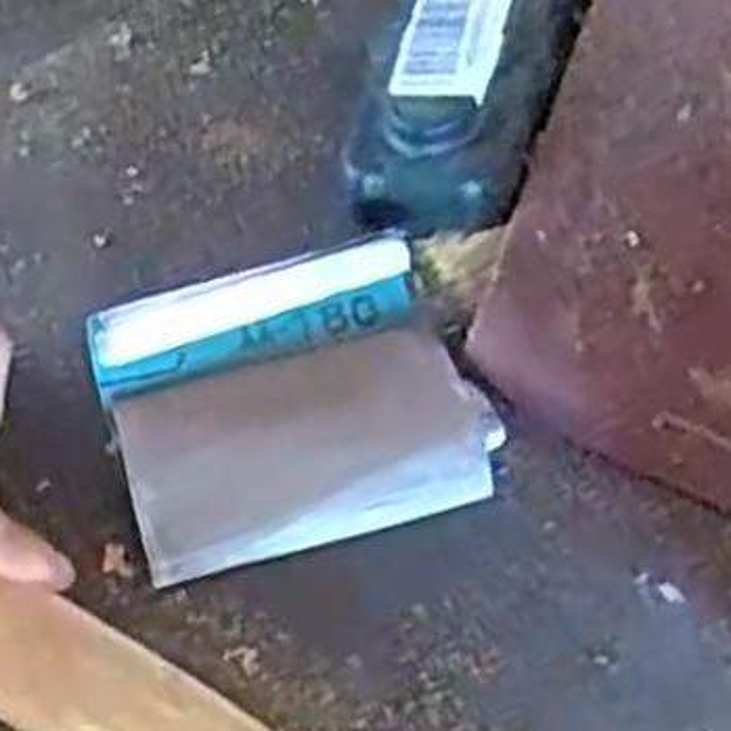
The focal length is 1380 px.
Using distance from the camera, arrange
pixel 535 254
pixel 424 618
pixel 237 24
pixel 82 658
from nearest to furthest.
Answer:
pixel 82 658 < pixel 424 618 < pixel 535 254 < pixel 237 24

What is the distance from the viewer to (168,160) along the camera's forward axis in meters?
0.410

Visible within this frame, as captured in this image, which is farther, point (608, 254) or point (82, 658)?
point (608, 254)

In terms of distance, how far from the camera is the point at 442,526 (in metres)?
0.353

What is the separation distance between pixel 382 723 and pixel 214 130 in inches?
7.32

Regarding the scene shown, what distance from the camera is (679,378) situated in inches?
14.84

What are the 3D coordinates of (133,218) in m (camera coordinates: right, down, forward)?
(-0.068, -0.043, 0.397)

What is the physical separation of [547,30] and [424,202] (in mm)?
67

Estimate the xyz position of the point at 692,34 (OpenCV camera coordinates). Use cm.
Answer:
(9.5, -9.6, 41.8)

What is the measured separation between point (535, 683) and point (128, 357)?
0.429 feet

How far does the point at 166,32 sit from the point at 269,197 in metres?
0.073

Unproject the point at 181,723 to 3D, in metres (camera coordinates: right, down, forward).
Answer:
(-0.042, 0.081, 0.307)

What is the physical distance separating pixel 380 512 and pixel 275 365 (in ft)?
0.166

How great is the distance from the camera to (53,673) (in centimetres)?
30.4

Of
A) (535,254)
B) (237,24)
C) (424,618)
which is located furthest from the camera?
(237,24)

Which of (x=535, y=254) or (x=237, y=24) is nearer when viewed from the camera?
(x=535, y=254)

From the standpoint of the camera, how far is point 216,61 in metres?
0.430

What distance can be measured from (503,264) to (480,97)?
1.86 inches

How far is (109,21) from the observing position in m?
0.434

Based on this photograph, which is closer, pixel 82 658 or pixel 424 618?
pixel 82 658

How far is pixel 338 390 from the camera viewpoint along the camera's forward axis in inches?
14.32

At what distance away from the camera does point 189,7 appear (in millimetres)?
442

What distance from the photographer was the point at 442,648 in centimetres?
33.9
